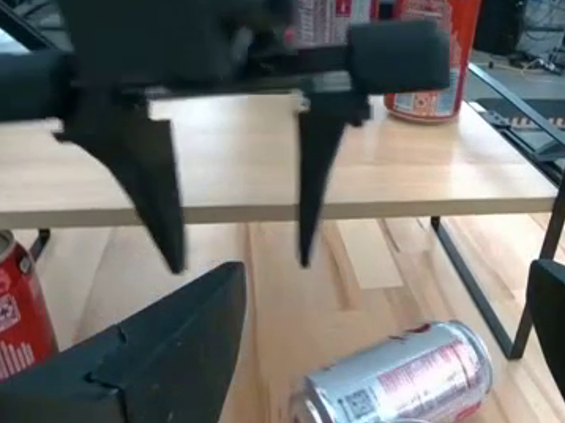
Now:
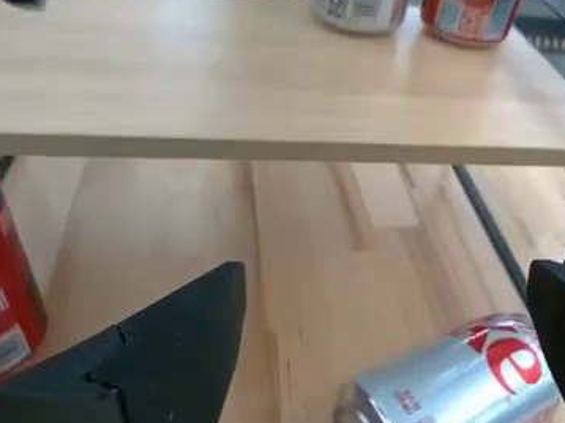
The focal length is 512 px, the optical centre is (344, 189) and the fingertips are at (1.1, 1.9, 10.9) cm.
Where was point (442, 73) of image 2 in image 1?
[404, 146]
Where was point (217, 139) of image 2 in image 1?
[209, 205]
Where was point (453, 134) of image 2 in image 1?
[411, 192]
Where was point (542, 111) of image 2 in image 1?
[487, 170]
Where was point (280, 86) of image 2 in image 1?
[264, 163]
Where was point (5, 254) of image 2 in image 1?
[33, 313]
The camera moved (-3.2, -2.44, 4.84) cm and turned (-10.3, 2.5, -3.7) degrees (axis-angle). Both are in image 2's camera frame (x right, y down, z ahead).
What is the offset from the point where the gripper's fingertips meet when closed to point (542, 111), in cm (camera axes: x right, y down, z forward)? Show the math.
Match in image 1: (487, 170)
Lens distortion: small
With the camera's turn undone = (487, 170) rotated by (10.3, -2.5, 3.7) degrees = (470, 86)
Shift in x = 470 − 542 = -72 px
Pixels from centre = 470 − 344 = 126 px
Depth = (focal length × move right − pixels from centre × move ahead) / shift = (512 × (-3.2) − 126 × 4.84) / (-72) = (-1638.4 − 609.84) / (-72) = -2248.24 / (-72) = 31.2 cm
Right of the camera = (x − centre x) × depth / focal length = (542 − 344) × 31.2 / 512 = 12.1 cm
Down from the camera = (y − centre y) × depth / focal length = (111 − 189) × 31.2 / 512 = -4.8 cm
From the fingertips = (right, down, depth) − fingertips = (12.1, -4.8, 31.2) − (1.1, 1.9, 10.9) = (11.0, -6.7, 20.3) cm
Between the fingers? no
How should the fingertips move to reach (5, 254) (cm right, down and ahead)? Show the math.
Match in image 1: (33, 313)
Lens distortion: small
With the camera's turn undone = (33, 313) rotated by (10.3, -2.5, 3.7) degrees = (5, 200)
Shift in y = 200 − 254 = -54 px
Pixels from centre = 200 − 189 = 11 px
Depth = (focal length × move down − pixels from centre × move ahead) / shift = (512 × (-2.44) − 11 × 4.84) / (-54) = (-1249.28 − 53.24) / (-54) = -1302.52 / (-54) = 24.1 cm
Right of the camera ≈ -16.2 cm
Down from the camera ≈ 3.1 cm
From the fingertips = (right, down, depth) − fingertips = (-16.2, 3.1, 24.1) − (1.1, 1.9, 10.9) = (-17.3, 1.2, 13.2) cm
Between the fingers? no
